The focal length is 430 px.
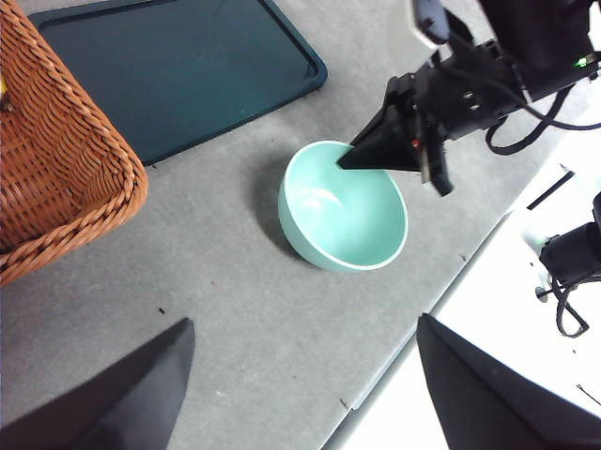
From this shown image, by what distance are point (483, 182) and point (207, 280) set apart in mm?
380

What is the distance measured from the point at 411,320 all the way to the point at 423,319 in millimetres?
305

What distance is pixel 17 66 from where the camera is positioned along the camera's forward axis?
29.9 centimetres

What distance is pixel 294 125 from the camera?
44.7 cm

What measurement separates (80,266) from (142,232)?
0.049 m

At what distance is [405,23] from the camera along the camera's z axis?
0.876 ft

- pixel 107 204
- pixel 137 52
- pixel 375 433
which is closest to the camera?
pixel 107 204

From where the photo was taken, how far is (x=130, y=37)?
1.311 feet

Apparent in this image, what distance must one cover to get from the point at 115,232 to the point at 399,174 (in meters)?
0.304

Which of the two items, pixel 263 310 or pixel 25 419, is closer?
pixel 25 419

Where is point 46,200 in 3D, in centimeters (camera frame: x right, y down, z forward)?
(-18.4, -1.8, 30.3)

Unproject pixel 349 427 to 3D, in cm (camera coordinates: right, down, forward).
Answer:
(3.3, 16.0, 33.9)

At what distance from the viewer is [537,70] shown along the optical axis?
0.933 feet

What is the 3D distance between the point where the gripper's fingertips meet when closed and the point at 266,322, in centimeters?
22.8

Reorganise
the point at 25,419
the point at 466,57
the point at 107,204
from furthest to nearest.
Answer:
the point at 466,57 → the point at 107,204 → the point at 25,419

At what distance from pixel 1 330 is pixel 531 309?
49.3 centimetres

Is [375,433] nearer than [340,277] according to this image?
Yes

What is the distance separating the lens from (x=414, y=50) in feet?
0.878

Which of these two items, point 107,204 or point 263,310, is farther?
point 263,310

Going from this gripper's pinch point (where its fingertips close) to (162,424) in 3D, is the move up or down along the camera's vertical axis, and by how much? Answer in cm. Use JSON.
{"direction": "down", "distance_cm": 1.7}

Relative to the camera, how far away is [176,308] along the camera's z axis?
1.042 ft

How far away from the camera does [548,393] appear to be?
0.080 metres

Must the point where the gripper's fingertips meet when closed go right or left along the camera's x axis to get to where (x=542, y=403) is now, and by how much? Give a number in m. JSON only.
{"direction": "right", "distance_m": 0.041}

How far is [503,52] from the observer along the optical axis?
0.288 meters

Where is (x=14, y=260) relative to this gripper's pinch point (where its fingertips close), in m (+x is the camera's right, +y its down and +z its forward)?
(-0.159, -0.011, 0.108)

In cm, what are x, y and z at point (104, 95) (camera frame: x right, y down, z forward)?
(-17.2, -11.1, 36.3)

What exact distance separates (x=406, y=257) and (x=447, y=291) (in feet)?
0.190
